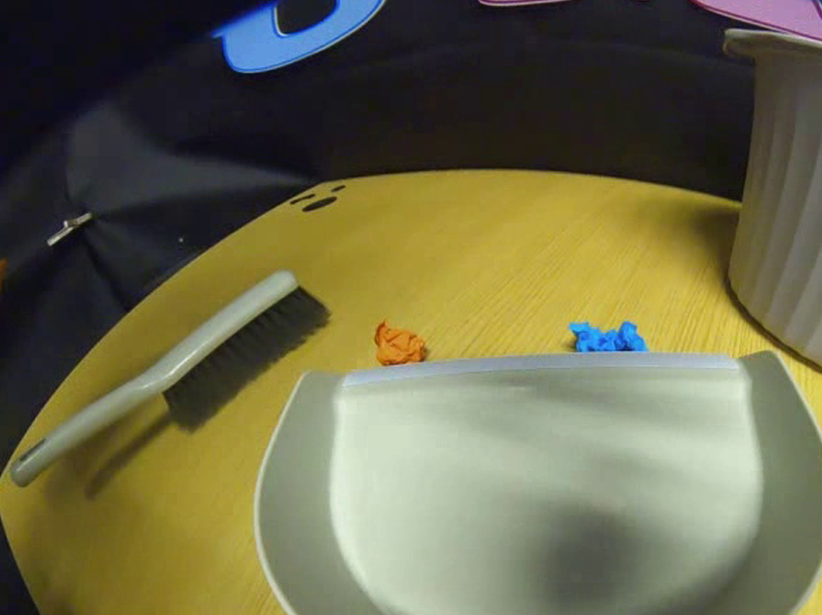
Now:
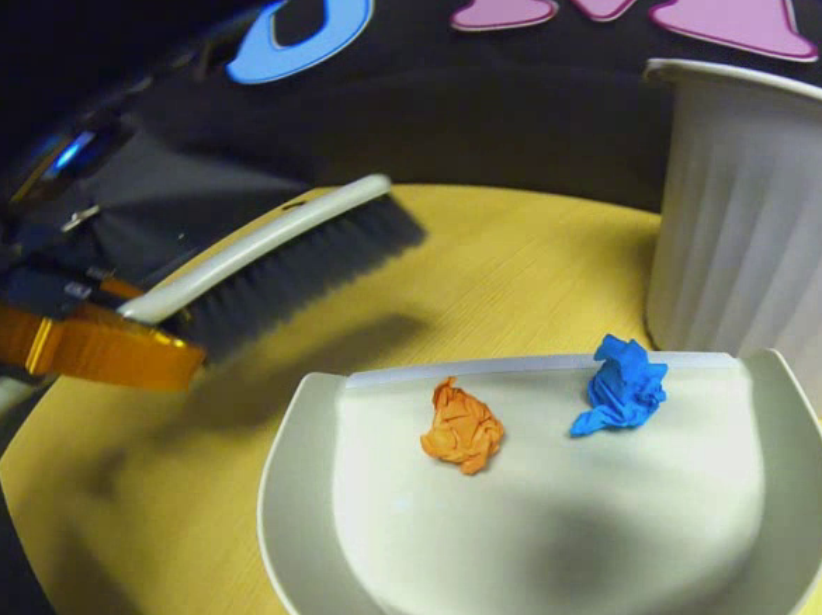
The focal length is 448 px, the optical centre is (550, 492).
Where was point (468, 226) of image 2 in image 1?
[506, 210]
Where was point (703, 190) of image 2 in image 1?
[786, 166]
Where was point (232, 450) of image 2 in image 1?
hidden
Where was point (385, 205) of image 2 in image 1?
moved
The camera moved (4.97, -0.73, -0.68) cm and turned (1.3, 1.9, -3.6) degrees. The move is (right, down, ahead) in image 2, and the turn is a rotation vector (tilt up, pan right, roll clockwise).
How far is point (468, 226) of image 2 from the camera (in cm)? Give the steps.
In image 1: (506, 210)
Lens distortion: too large to triangulate
Depth ≈ 35.8 cm
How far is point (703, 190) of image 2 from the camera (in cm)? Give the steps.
In image 1: (786, 166)
Lens distortion: too large to triangulate
Depth ≈ 15.8 cm
